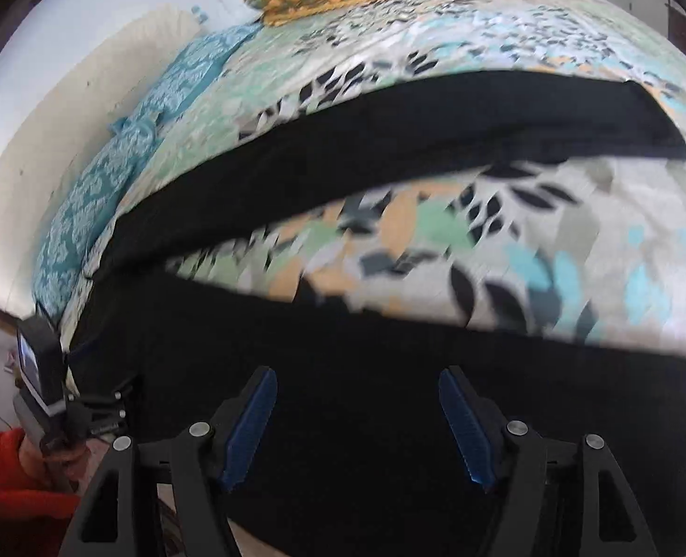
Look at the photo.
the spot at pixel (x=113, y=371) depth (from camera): 11 inches.
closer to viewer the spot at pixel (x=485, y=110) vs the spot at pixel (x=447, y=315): The spot at pixel (x=447, y=315).
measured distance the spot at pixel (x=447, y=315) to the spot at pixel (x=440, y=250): 2 inches.
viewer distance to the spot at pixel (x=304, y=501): 6 inches.
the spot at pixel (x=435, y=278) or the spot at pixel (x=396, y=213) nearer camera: The spot at pixel (x=435, y=278).
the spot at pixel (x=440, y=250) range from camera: 8 inches.
